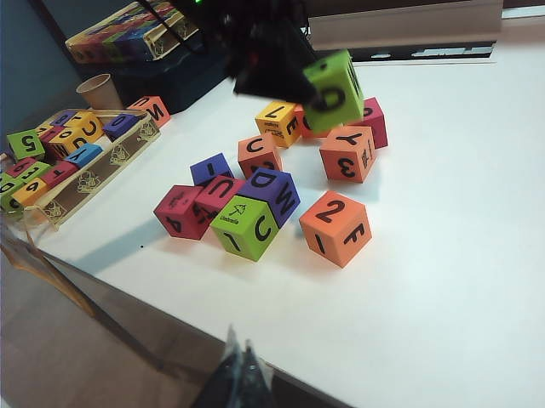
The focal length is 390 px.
Prompt: Which lies at a shorter distance from the camera: the surface at column 330, row 288 or the surface at column 32, row 99?
Response: The surface at column 330, row 288

Prompt: how about the surface at column 48, row 23, is it farther than 500 cm from the camera
Response: No

Prompt: How far back from the lens is the surface at column 516, row 159?
Response: 43.6 cm

Prompt: Could you check if the surface at column 20, row 45 is closer to the camera than 200 cm?
Response: No

Prompt: What's the range from the camera to the surface at column 387, row 233?
Response: 41.9 cm

Prompt: does the surface at column 318, row 290 sit further than 20 cm away from the lens
Response: Yes

